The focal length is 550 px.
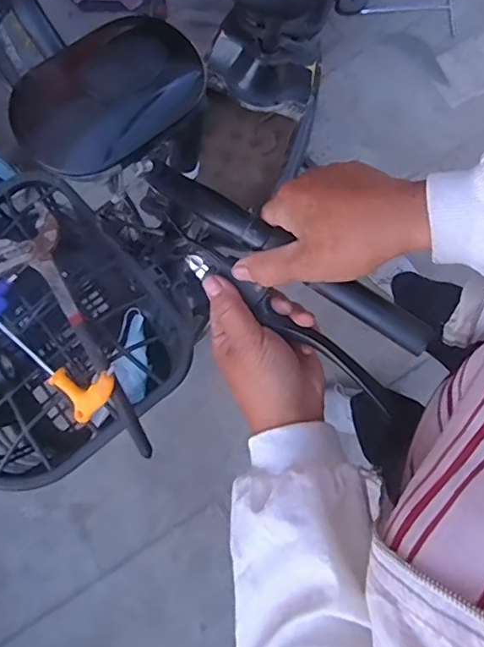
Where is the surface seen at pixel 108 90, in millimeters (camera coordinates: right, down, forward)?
(-100, -174, 390)

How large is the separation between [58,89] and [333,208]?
22.4cm

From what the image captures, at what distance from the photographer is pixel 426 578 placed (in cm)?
25.0

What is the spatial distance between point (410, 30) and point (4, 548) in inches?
65.37

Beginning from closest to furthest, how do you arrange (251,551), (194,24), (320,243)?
(320,243) → (251,551) → (194,24)

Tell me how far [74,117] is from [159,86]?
0.07 m

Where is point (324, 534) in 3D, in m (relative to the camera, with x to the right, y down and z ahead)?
(0.050, 0.118, 0.348)

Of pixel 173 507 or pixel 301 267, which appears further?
pixel 173 507

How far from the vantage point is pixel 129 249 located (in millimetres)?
700

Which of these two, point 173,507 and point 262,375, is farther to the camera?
point 173,507

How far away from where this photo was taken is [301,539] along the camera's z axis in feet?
1.15

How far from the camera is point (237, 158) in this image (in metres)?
1.27

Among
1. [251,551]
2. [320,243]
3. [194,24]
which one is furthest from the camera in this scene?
[194,24]

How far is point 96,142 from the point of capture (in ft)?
1.29

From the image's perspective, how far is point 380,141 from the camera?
1489 millimetres

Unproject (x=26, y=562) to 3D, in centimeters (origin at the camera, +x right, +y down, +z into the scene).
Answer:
(-49.2, 53.2, 144.8)

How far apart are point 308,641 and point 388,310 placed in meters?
0.19

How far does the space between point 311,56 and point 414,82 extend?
1.529 feet

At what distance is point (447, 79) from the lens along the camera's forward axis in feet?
4.54

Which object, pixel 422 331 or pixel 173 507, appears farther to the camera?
pixel 173 507

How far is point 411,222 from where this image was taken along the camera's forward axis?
311 millimetres

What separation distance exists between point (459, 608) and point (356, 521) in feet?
0.46

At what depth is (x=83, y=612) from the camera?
132.2 cm
